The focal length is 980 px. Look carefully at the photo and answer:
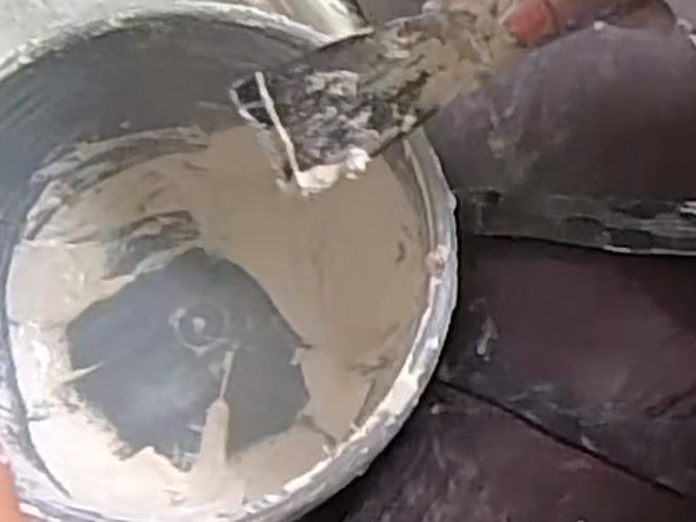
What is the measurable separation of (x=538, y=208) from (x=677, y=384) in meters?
0.091

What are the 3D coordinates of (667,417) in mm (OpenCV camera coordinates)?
(123, 60, 381)

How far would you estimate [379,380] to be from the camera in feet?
1.520

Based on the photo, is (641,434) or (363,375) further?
(363,375)

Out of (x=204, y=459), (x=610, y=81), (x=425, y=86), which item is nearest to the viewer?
(x=425, y=86)

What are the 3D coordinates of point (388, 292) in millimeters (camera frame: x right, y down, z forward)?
(19, 16, 479)

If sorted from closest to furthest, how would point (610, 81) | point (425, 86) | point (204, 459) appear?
1. point (425, 86)
2. point (610, 81)
3. point (204, 459)

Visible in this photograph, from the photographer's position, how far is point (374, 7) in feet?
1.641

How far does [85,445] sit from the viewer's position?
0.471 meters

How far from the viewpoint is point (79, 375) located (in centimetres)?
49.1

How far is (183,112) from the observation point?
0.500 meters

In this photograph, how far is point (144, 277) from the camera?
0.513 meters

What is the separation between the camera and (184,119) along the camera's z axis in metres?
0.505

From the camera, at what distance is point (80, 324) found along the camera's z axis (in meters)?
0.502

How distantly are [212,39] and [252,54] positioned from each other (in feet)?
0.075

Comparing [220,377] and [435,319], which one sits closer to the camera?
[435,319]

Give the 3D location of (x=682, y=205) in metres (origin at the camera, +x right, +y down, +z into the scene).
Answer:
(0.134, -0.022, 0.394)

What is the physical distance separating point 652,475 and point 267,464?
180 mm

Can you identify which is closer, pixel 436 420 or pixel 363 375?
pixel 436 420

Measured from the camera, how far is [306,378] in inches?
19.13

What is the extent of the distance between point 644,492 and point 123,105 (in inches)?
11.79

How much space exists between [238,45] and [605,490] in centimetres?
25.7
